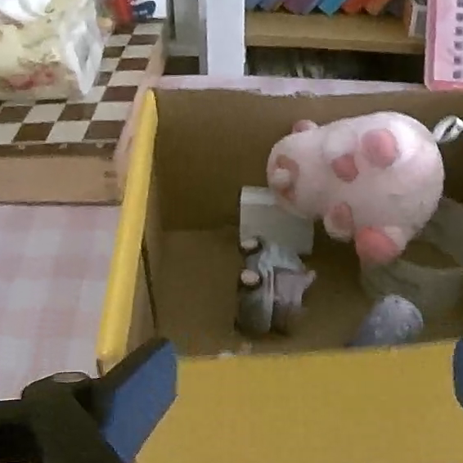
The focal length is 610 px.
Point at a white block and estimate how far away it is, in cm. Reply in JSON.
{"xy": [262, 220], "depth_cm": 40.4}
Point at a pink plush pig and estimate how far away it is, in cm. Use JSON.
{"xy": [366, 176], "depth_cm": 34.5}
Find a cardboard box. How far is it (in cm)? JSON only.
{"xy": [280, 412], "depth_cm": 24.2}
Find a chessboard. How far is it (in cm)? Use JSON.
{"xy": [39, 150], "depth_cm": 43.7}
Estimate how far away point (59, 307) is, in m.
0.379
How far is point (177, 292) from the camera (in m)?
0.399
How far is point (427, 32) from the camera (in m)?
0.639
